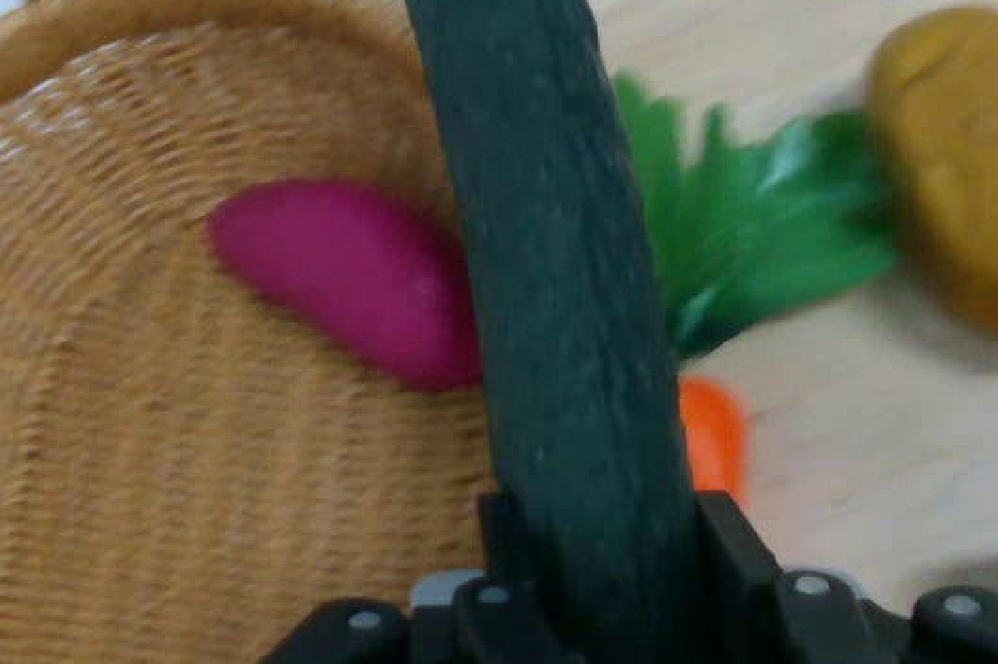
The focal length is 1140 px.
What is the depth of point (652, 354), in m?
0.177
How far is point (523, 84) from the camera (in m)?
0.180
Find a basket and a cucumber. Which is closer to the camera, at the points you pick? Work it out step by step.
Basket: pixel (61, 524), depth ≈ 38.1 cm
Cucumber: pixel (559, 318), depth ≈ 17.5 cm
Depths: 17.5 < 38.1
Closer to the camera: cucumber
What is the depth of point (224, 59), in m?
0.339
